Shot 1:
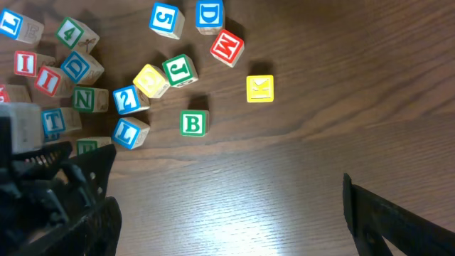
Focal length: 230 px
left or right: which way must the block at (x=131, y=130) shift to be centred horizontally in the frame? right
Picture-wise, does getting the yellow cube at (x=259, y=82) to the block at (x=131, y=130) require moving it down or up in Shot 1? down
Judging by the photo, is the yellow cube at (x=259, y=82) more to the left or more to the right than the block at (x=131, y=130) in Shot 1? right
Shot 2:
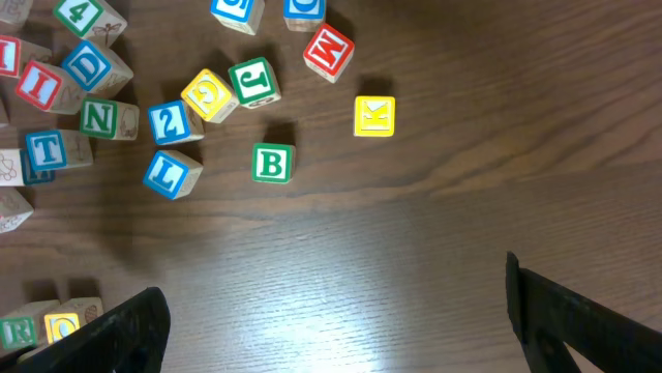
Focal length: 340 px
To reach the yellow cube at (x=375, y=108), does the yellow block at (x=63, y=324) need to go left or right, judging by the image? right
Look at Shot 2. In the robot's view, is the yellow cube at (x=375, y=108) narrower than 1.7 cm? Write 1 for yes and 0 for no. 0
